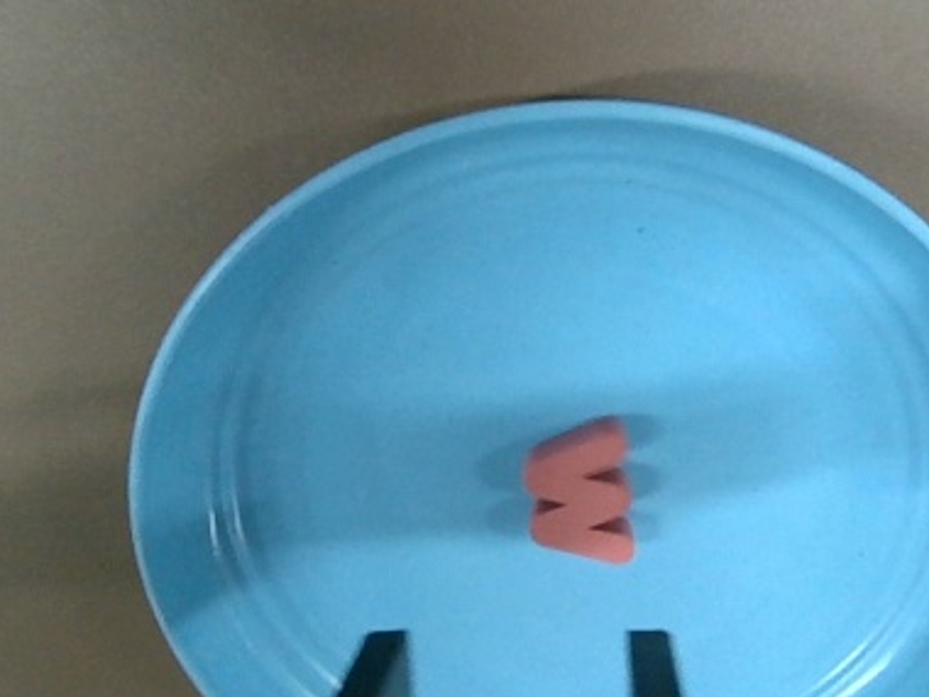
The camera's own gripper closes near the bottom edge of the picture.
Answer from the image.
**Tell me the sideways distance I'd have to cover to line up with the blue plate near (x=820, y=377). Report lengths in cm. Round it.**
right by 6

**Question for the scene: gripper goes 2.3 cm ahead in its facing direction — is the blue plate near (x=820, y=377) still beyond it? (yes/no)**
Yes

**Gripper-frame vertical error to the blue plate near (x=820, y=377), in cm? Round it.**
up by 4

